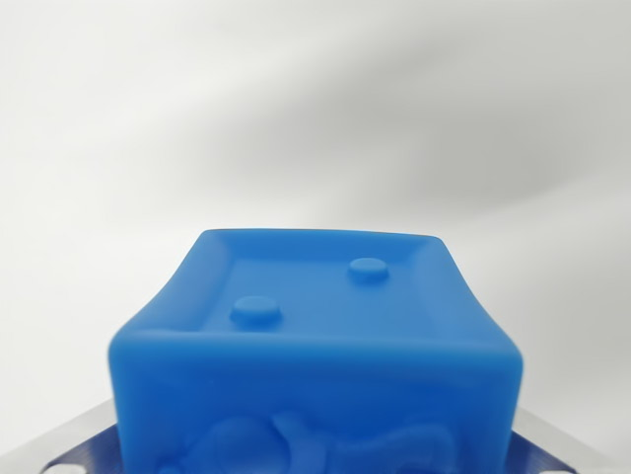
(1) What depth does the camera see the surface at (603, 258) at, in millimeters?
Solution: approx. 243 mm
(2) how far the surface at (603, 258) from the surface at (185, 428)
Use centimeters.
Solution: approx. 23.1 cm
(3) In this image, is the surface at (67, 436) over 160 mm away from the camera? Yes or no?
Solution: no
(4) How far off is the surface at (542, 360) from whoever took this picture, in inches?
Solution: approx. 10.2 in
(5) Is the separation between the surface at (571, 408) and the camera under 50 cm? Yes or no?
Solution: yes
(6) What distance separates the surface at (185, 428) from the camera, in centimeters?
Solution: approx. 7.4 cm
